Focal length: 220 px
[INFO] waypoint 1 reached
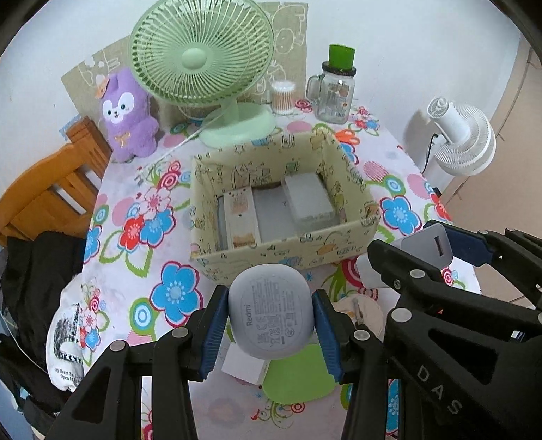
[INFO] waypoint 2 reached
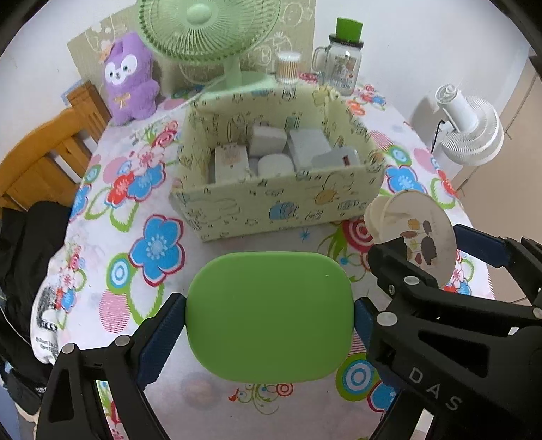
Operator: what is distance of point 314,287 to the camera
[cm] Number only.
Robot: 10.7
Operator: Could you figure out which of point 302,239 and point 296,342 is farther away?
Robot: point 302,239
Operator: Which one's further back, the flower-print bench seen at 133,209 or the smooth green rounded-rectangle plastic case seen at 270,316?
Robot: flower-print bench
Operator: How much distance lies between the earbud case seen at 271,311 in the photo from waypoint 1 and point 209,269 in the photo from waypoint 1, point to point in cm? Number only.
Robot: 13.0
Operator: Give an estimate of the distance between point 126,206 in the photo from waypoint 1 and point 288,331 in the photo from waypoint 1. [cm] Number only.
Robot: 41.2
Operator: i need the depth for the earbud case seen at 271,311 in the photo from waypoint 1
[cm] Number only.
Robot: 10.1
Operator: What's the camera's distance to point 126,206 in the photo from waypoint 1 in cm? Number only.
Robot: 36.6
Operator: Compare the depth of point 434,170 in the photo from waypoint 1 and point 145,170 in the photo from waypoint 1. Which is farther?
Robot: point 434,170 in the photo from waypoint 1
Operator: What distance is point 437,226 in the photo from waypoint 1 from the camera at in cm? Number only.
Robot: 10.8
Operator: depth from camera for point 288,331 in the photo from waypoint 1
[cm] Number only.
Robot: 9.7
